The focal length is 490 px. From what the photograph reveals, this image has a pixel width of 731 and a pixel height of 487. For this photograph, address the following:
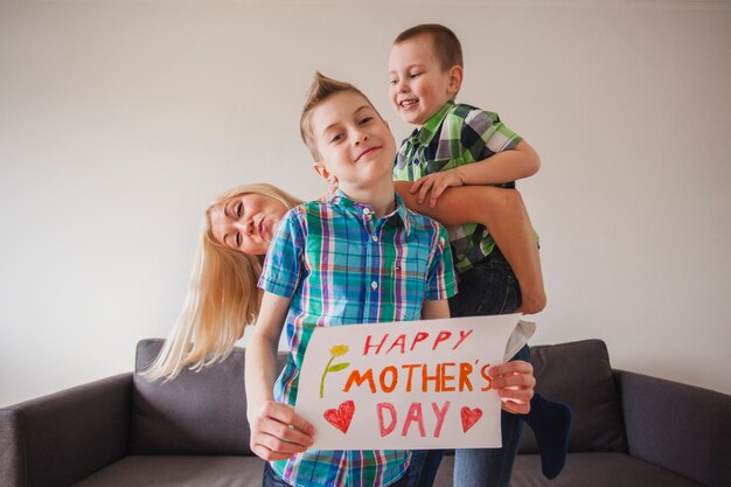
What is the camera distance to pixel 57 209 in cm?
226

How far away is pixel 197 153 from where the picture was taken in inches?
89.1

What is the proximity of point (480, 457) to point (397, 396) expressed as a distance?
35 centimetres

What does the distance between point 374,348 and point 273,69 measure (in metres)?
1.95

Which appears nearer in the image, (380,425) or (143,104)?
(380,425)

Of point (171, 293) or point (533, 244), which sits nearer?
point (533, 244)

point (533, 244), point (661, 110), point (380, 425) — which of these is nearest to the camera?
point (380, 425)

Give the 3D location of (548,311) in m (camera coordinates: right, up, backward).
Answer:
(0.83, -0.31, -2.22)

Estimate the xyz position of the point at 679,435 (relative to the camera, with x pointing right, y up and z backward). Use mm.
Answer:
(1070, -653, -1675)

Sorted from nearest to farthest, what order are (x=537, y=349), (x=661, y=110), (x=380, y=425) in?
(x=380, y=425)
(x=537, y=349)
(x=661, y=110)

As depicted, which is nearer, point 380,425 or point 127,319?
point 380,425

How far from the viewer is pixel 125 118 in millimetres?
2289

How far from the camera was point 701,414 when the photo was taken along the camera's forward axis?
1.62 meters

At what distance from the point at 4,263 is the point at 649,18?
10.7 feet

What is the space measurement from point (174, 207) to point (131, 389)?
0.80 meters

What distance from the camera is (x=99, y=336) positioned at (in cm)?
222

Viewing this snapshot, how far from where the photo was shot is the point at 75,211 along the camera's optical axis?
226 centimetres

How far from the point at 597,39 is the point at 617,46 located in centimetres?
10

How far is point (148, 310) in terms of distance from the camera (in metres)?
2.21

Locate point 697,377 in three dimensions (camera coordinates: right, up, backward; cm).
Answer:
(152, -61, -224)

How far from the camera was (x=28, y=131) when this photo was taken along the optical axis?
2.30 metres

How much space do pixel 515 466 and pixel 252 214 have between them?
129 cm

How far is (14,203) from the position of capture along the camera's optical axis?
2.27 meters
